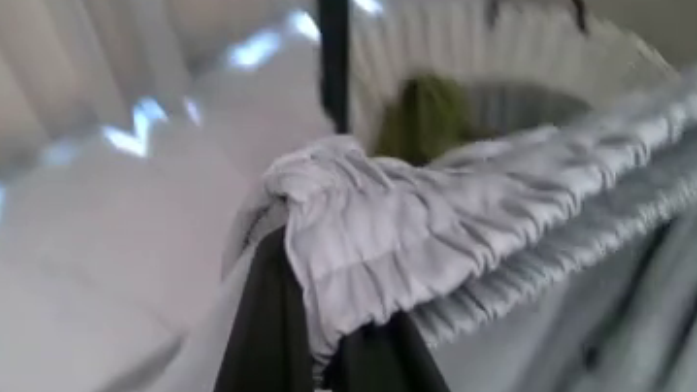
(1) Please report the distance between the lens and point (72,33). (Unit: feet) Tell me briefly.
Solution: Close to 4.3 ft.
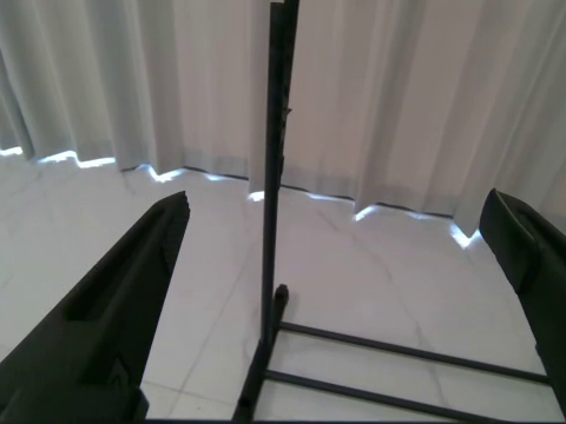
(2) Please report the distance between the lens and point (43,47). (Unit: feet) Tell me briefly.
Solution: Close to 4.6 ft.
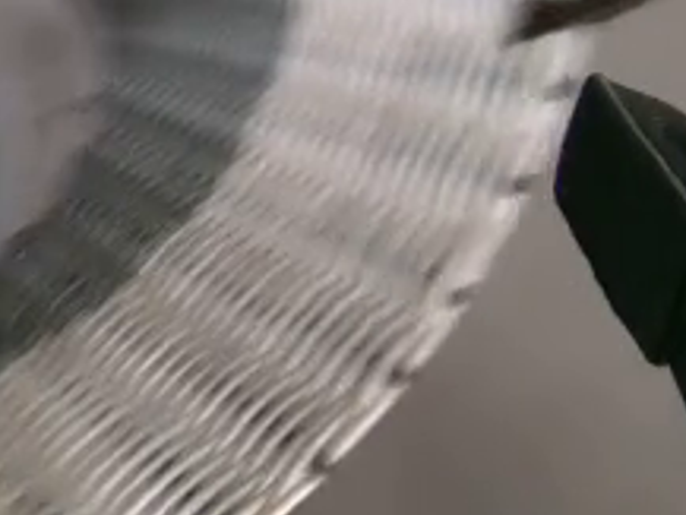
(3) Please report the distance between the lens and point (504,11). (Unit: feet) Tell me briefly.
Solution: Close to 1.3 ft.
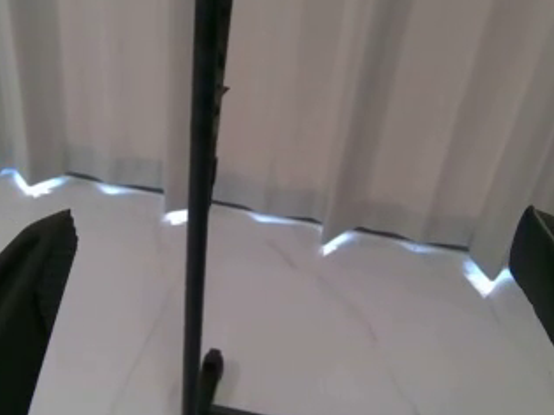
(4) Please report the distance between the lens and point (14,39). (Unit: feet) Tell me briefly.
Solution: Close to 4.3 ft.
